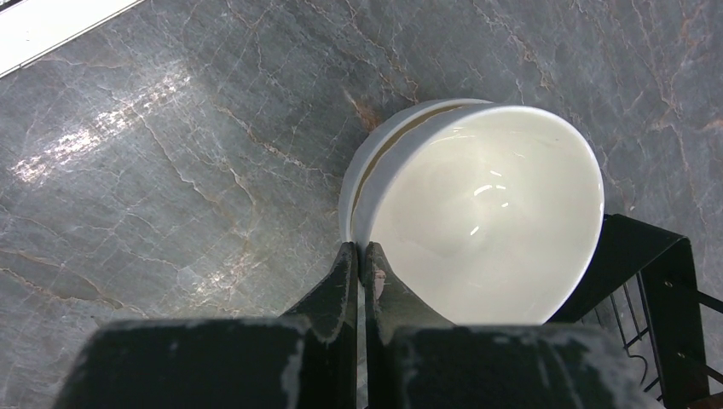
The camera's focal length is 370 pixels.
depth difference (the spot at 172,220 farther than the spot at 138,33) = 0.031 m
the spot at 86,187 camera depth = 0.185 m
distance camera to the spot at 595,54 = 0.263 m
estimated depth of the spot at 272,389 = 0.030 m
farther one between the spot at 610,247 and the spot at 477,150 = the spot at 610,247
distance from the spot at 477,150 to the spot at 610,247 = 0.169 m
